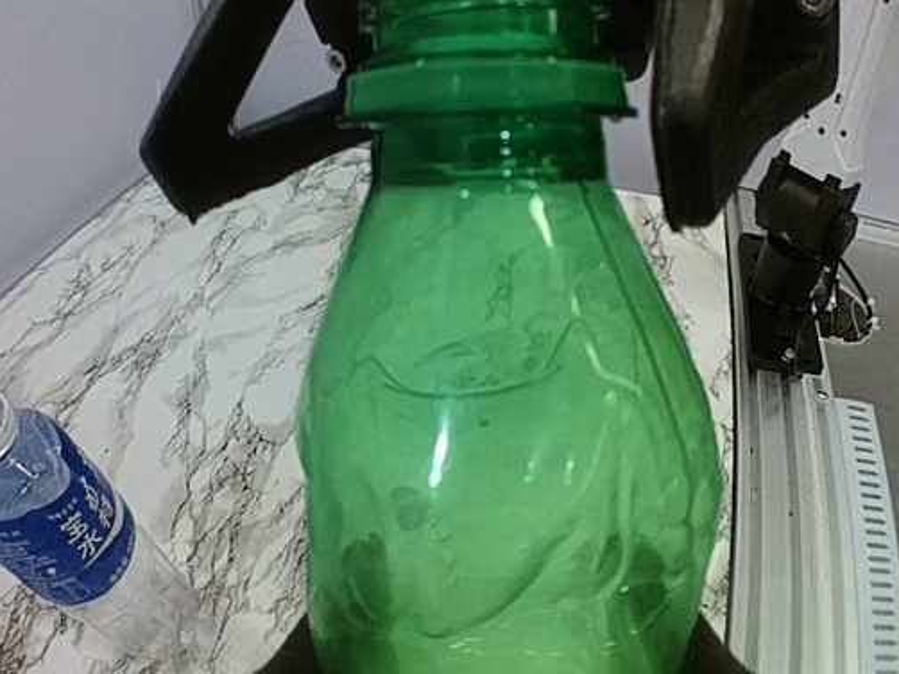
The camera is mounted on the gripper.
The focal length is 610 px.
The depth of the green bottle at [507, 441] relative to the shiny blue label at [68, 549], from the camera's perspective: closer.
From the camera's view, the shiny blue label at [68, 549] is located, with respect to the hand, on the left.
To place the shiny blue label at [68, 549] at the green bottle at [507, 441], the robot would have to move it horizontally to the right in the image.
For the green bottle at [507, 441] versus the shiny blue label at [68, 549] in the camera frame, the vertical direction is up.
